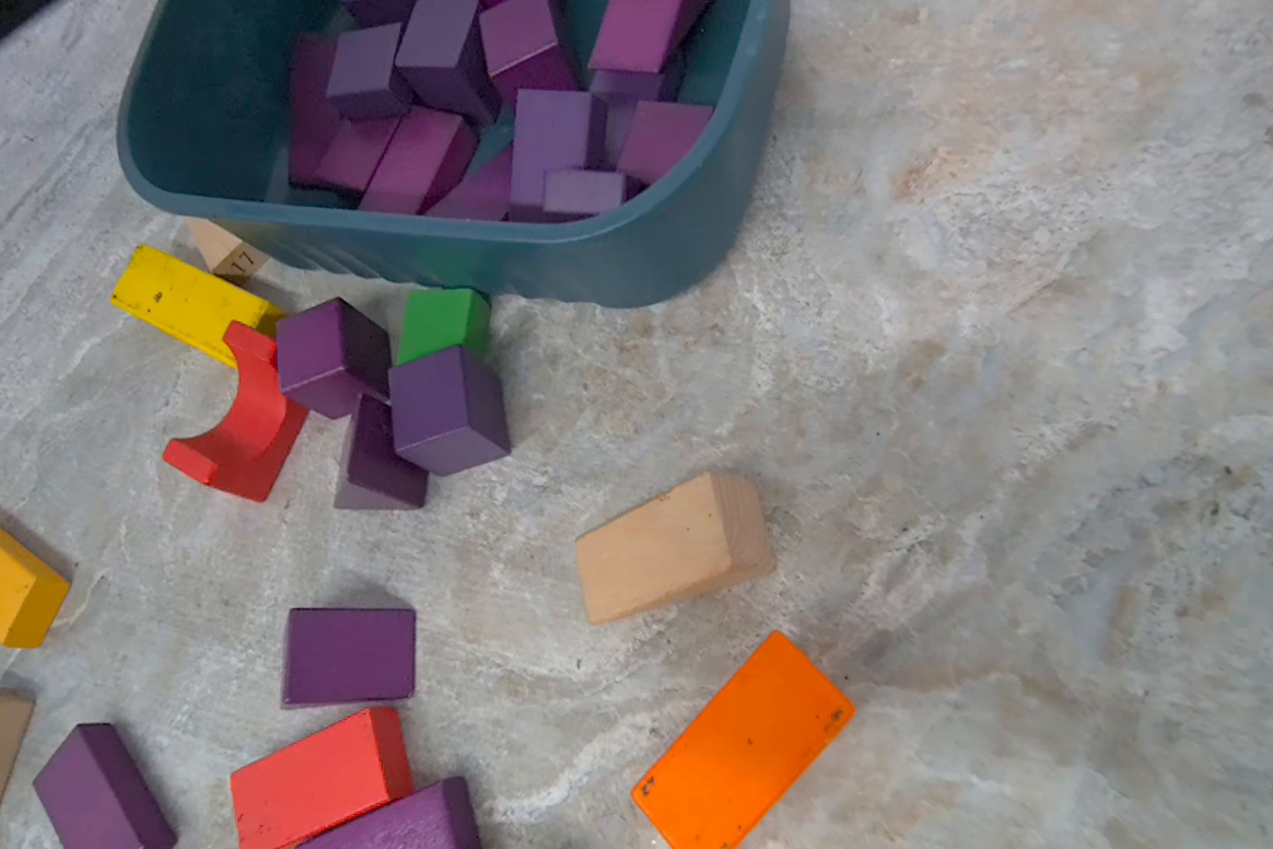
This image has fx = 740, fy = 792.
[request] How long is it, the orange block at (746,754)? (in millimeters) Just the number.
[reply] 63
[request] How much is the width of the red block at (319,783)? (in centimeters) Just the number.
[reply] 3.1
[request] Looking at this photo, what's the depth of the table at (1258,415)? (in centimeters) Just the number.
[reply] 21.9
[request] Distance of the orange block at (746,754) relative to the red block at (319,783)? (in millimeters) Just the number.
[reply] 156
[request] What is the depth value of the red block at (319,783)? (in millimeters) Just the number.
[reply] 262
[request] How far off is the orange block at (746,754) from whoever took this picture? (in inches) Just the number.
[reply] 8.4
